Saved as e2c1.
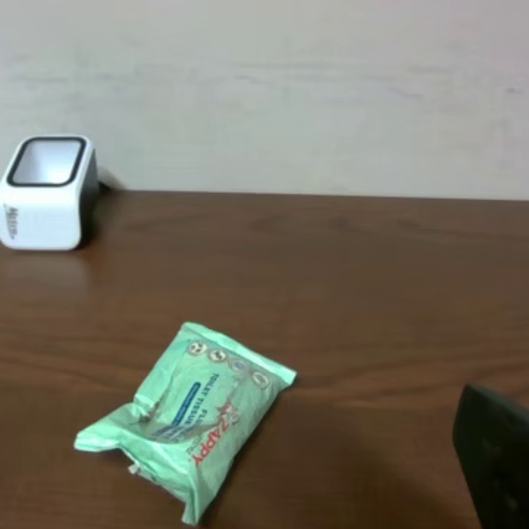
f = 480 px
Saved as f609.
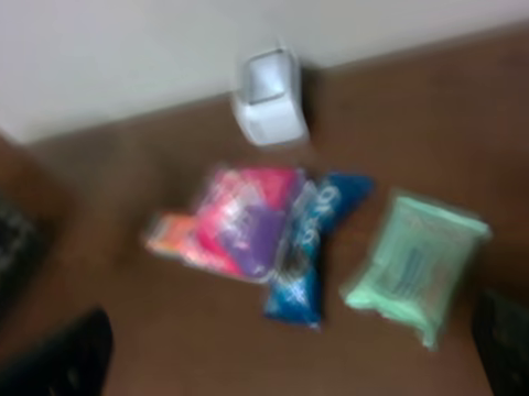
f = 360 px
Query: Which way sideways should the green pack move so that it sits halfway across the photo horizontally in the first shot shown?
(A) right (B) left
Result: (A)
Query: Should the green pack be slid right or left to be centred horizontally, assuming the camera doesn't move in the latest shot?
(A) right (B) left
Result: (B)
